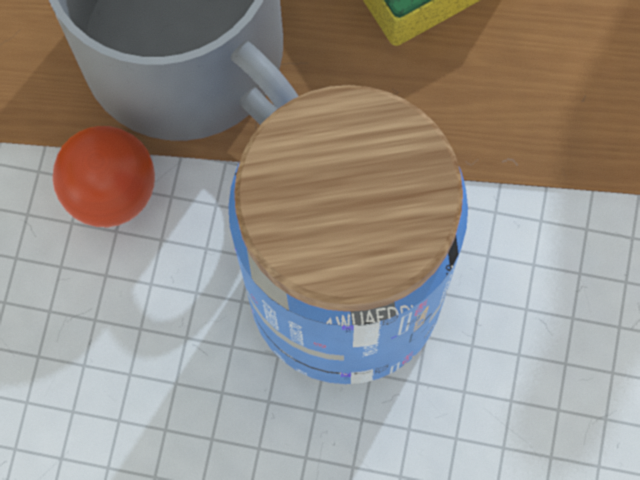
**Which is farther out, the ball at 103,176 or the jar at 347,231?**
ball

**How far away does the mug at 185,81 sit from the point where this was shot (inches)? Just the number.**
22.3

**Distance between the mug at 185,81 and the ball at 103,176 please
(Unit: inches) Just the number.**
2.1

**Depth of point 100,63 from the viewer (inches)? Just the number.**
22.2

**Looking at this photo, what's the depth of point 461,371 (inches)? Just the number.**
23.9

